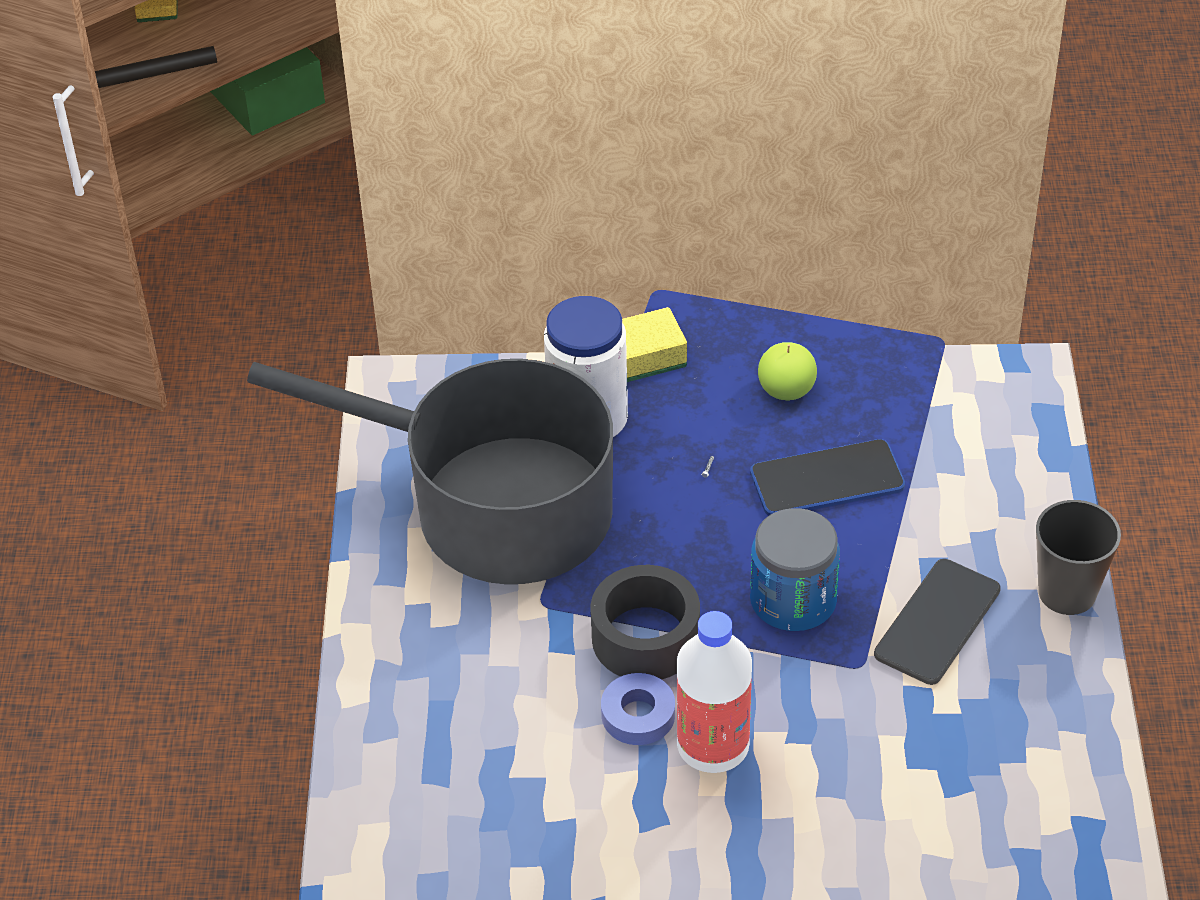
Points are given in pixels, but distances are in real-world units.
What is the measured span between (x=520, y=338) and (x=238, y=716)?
588 mm

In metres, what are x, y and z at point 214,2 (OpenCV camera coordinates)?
(-0.575, -0.667, 3.777)

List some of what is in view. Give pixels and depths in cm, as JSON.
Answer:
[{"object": "cup", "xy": [1074, 554], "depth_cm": 245.6}]

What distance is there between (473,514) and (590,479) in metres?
0.116

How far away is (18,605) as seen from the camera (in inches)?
129.16

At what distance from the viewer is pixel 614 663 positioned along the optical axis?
239.0 cm

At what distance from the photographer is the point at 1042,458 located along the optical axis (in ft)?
8.448

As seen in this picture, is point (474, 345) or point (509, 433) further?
point (474, 345)

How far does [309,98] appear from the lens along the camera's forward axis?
3.893m

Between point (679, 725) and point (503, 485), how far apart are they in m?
0.373

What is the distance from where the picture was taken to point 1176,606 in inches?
127.34

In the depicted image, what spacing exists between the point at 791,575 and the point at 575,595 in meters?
0.227

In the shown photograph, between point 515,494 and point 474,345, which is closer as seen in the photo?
point 515,494

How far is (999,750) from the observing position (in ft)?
7.656

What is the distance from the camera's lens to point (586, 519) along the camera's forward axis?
2.453 meters

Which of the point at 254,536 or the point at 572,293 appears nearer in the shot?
the point at 572,293

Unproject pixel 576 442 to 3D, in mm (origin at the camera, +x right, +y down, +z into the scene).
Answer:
(-24, -8, 2576)

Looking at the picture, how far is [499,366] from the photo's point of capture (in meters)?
2.528
